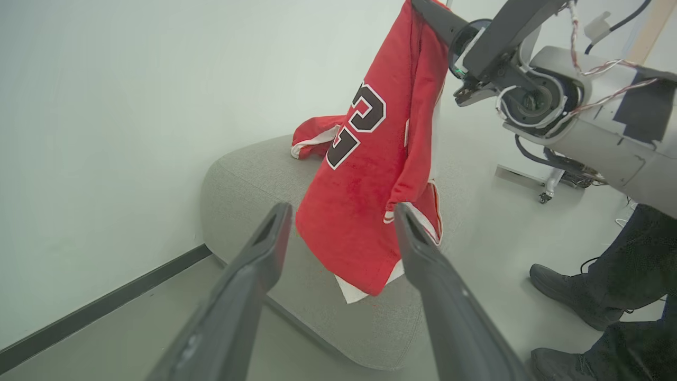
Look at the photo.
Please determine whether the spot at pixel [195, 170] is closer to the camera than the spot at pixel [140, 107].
No.

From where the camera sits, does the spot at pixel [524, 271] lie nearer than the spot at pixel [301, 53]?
No.

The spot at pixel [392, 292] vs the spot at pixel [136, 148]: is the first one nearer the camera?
Yes.

